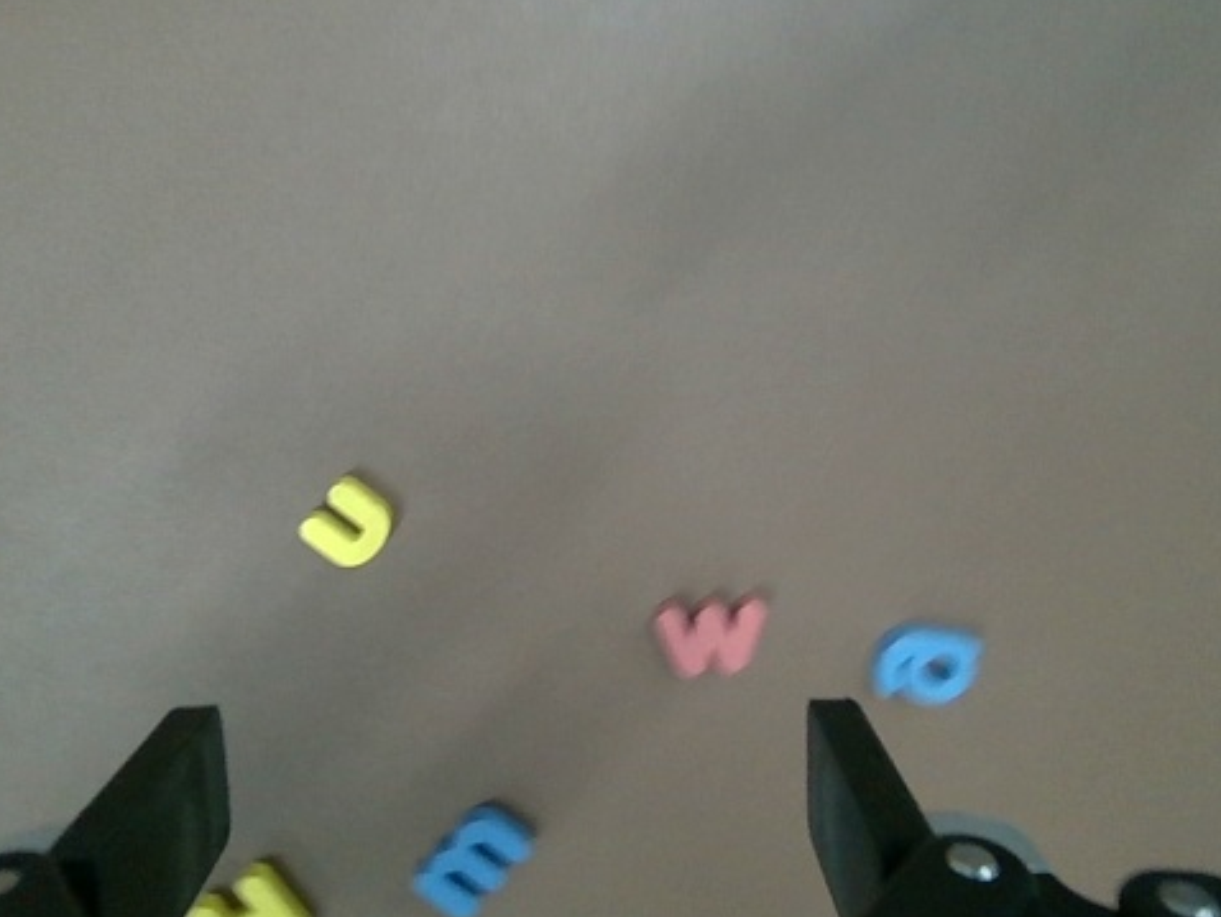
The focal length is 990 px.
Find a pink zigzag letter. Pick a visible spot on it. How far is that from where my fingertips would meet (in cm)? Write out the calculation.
Where the fingertips would meet: at (517, 716), depth ≈ 16.4 cm
Pink zigzag letter: at (716, 634), depth ≈ 32.8 cm
Forward = object depth - fingertip depth = 32.8 - 16.4 = 16.4 cm
Right of the fingertips ≈ 5.5 cm
Down from the fingertips ≈ 3.3 cm
Straight-line distance = sqrt(forward^2 + right^2 + down^2) = sqrt(16.4^2 + 5.5^2 + 3.3^2) = 17.6 cm
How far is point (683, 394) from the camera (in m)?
0.323
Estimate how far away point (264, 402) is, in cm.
31.3
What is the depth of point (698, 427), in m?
0.325
